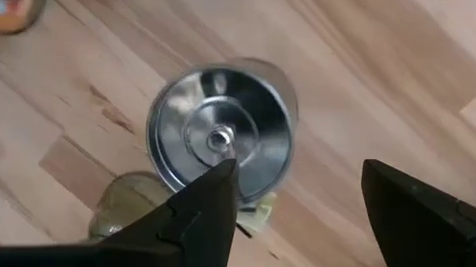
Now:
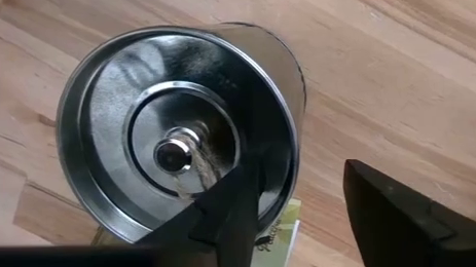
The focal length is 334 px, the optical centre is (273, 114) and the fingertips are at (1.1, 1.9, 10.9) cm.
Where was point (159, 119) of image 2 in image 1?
[212, 117]
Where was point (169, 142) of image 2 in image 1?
[217, 132]
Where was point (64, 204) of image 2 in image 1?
[86, 158]
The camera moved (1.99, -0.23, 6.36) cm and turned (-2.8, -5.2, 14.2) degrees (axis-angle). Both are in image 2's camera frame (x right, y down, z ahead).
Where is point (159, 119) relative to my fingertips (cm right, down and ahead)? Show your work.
Match in image 1: (212, 117)
Lens distortion: small
Corrected for the turn = (212, 117) rotated by (2.8, 5.2, -14.2) degrees = (243, 112)
Parallax in x = 243 - 159 = 84 px
Pixels from centre = 243 - 273 = -30 px
Depth = (focal length × move right - pixels from centre × move ahead) / parallax = (334 × 1.99 - (-30) × 6.36) / 84 = (664.66 - (-190.8)) / 84 = 855.46 / 84 = 10.2 cm
Right of the camera = (x - centre x) × depth / focal length = (159 - 273) × 10.2 / 334 = -3.5 cm
Down from the camera = (y - centre y) × depth / focal length = (119 - 114) × 10.2 / 334 = 0.2 cm
Offset = (right, down, depth) - fingertips = (-3.5, 0.2, 10.2) - (1.1, 1.9, 10.9) = (-4.6, -1.7, -0.7) cm
Would the fingertips close on that exact spot? no
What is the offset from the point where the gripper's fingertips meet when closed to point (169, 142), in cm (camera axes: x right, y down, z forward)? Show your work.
Match in image 1: (217, 132)
Lens distortion: small
Corrected for the turn = (217, 132) rotated by (2.8, 5.2, -14.2) degrees = (252, 125)
Parallax in x = 252 - 169 = 83 px
Pixels from centre = 252 - 273 = -21 px
Depth = (focal length × move right - pixels from centre × move ahead) / parallax = (334 × 1.99 - (-21) × 6.36) / 83 = (664.66 - (-133.56)) / 83 = 798.22 / 83 = 9.6 cm
Right of the camera = (x - centre x) × depth / focal length = (169 - 273) × 9.6 / 334 = -3.0 cm
Down from the camera = (y - centre y) × depth / focal length = (142 - 114) × 9.6 / 334 = 0.8 cm
Offset = (right, down, depth) - fingertips = (-3.0, 0.8, 9.6) - (1.1, 1.9, 10.9) = (-4.1, -1.1, -1.3) cm
Would the fingertips close on that exact spot? maybe
